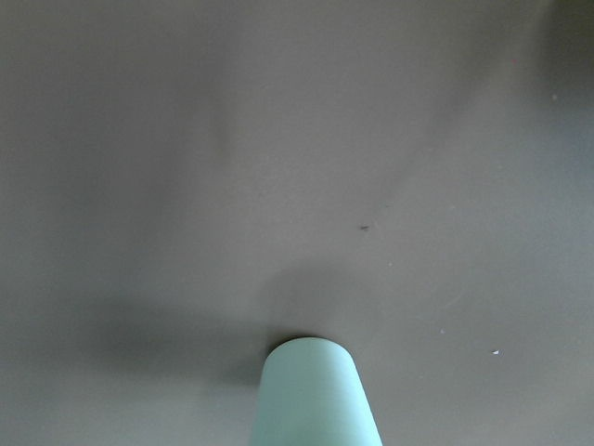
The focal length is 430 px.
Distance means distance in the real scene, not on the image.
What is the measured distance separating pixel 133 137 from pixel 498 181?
17.3cm

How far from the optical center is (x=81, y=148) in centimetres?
19.3

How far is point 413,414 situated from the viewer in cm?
31.3

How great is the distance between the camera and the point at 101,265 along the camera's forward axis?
22.9 cm

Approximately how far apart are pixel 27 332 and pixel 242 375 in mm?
133

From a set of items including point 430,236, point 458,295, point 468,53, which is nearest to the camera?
point 468,53

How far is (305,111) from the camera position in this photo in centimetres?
18.7

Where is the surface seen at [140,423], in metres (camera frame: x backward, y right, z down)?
(-0.308, -0.113, 0.145)

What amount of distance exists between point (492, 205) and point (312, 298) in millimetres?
109

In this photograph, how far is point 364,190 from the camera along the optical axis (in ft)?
0.69

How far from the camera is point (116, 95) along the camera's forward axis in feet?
0.59

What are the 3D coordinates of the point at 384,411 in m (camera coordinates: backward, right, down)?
(-0.309, 0.062, 0.136)

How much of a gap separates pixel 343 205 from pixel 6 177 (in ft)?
0.53

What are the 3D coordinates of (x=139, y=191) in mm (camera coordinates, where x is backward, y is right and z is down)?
(-206, -76, -14)

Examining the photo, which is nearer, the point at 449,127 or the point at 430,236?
the point at 449,127

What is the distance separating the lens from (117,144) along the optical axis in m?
0.19

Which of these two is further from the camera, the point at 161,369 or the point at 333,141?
the point at 161,369

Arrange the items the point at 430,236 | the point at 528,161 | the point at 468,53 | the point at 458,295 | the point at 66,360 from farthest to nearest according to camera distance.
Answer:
the point at 66,360
the point at 458,295
the point at 430,236
the point at 528,161
the point at 468,53

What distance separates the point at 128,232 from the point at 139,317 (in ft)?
0.20

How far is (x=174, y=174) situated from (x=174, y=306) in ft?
0.28

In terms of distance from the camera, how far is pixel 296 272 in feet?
0.78

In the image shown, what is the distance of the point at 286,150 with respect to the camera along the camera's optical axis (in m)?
0.20

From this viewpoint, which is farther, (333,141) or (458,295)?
(458,295)
